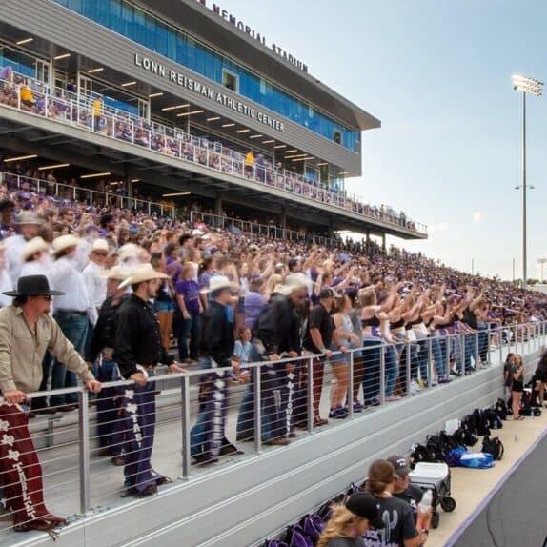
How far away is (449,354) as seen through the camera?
16095 millimetres

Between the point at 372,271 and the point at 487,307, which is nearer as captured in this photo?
the point at 487,307

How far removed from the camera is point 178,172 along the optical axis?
115 ft

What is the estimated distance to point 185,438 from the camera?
6795 mm

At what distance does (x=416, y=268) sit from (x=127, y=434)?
4626cm

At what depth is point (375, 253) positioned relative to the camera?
5640cm

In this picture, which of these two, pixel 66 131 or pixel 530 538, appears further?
pixel 66 131

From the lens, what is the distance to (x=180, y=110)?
4220 cm

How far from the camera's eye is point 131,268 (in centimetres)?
670

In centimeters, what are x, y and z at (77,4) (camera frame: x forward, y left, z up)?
(3314, 877, 1205)

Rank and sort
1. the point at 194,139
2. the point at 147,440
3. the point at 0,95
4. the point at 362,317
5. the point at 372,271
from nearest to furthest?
the point at 147,440
the point at 362,317
the point at 0,95
the point at 372,271
the point at 194,139

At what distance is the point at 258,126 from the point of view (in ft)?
158

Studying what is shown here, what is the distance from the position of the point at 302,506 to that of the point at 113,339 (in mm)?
3336

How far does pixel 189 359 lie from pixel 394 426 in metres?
3.59

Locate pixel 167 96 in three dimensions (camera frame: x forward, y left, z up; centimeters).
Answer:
(3974, 566, 942)

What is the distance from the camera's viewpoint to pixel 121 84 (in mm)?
36591

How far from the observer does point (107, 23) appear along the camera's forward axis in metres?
35.0

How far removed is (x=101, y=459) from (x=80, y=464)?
1.02 meters

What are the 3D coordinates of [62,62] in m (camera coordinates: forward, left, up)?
(33.29, 9.43, 9.43)

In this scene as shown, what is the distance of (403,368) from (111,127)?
19.2 meters

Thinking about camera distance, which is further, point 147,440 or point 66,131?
point 66,131

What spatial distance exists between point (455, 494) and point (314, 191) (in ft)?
124

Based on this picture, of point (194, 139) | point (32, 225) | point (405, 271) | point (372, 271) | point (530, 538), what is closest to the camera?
point (32, 225)
